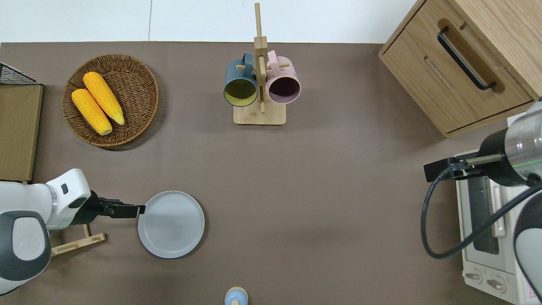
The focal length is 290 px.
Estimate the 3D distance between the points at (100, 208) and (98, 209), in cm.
0.6
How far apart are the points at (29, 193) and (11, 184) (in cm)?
2.9
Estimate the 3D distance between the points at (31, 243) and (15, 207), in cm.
6.8
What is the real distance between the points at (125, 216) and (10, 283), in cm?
22.8
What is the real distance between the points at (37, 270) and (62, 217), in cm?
10.8
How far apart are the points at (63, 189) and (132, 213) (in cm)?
15.6
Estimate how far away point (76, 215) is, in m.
0.584
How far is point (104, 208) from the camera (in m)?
0.633
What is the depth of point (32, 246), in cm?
45.9
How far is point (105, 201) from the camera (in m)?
0.654
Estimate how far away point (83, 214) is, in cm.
59.1
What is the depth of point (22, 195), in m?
0.490
